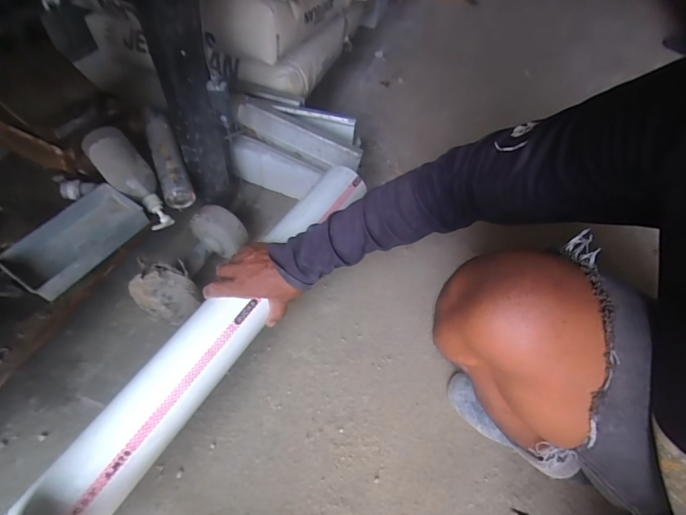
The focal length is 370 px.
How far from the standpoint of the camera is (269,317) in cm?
54.4

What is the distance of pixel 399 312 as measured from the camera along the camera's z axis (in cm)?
73.2

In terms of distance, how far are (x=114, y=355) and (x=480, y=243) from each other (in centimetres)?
73.3

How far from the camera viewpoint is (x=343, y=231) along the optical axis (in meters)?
0.468

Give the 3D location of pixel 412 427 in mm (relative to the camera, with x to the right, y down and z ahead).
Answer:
(114, 279, 615)

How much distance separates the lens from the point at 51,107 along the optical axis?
0.642 meters

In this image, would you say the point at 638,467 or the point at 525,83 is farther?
the point at 525,83

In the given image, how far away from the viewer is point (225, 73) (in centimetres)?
86.5

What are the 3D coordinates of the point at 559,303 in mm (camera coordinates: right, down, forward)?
(153, 32, 264)

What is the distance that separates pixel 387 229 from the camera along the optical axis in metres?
0.450

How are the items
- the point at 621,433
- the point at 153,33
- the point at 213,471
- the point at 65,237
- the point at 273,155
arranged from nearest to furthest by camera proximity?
the point at 621,433, the point at 153,33, the point at 213,471, the point at 65,237, the point at 273,155

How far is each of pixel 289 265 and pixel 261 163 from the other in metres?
0.428

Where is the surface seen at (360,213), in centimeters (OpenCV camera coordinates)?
(2.2, -5.5, 46.4)

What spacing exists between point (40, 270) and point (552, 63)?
5.400 ft

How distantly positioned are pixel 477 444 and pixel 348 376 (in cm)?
23.4

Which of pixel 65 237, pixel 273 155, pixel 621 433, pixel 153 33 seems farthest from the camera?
pixel 273 155

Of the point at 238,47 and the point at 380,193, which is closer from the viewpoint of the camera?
the point at 380,193

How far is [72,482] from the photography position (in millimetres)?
398

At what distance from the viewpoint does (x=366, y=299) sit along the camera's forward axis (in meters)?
0.752

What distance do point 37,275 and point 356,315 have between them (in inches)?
21.85

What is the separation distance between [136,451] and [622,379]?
48.5 cm

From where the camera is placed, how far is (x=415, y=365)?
674 mm

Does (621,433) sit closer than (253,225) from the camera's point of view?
Yes
